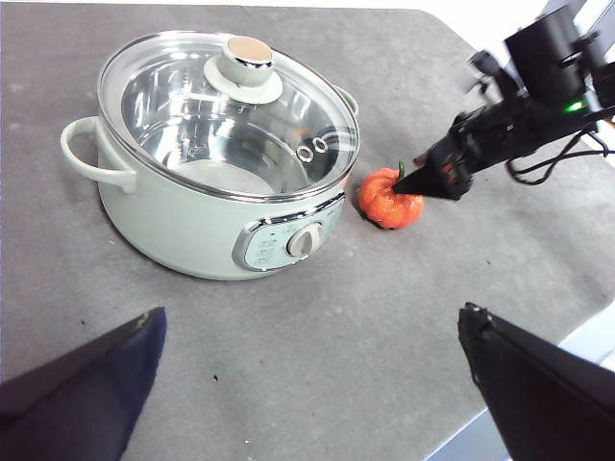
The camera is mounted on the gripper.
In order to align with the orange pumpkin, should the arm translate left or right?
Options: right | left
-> right
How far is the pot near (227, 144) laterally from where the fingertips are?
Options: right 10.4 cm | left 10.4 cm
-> left 10.4 cm
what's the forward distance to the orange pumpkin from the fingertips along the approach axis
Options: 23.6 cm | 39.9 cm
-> 39.9 cm
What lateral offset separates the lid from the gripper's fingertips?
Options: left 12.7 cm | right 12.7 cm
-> left 12.7 cm
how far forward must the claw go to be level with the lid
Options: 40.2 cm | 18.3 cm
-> 40.2 cm
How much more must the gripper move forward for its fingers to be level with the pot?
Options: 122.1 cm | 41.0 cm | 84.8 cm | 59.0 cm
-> 41.0 cm
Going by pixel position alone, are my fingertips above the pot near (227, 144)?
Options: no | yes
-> no
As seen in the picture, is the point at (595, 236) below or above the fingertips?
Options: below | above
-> above
